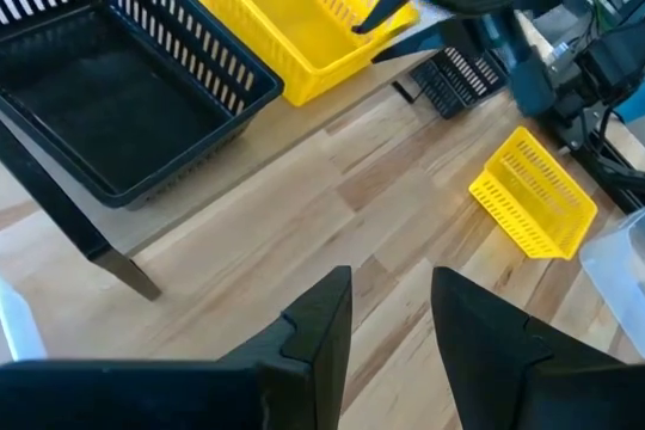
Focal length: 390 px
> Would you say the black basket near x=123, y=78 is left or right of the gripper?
left
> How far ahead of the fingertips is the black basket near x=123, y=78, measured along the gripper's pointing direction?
6.5 in
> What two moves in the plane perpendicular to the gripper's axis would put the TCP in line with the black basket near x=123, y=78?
6.5 in to the left, 2.2 in up
